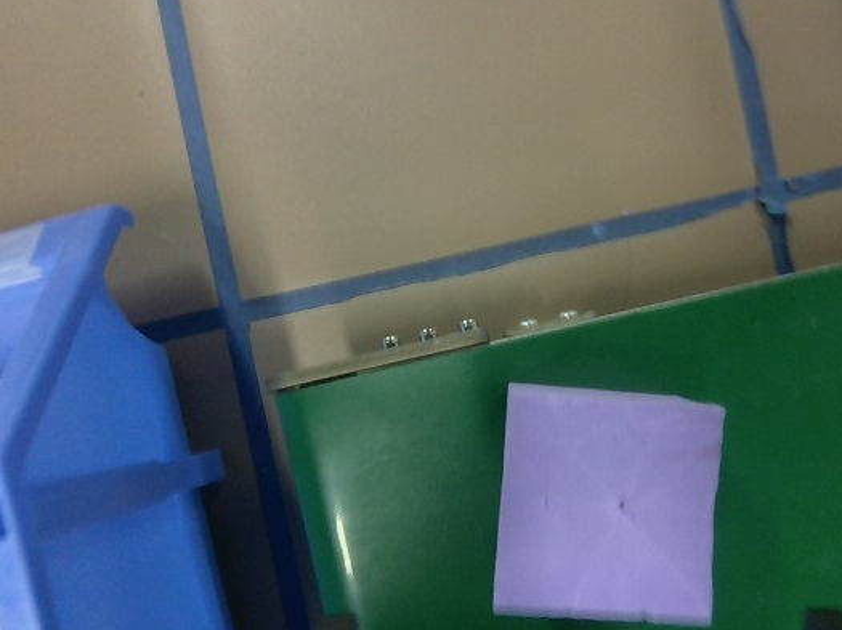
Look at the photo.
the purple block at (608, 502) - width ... 7 centimetres.
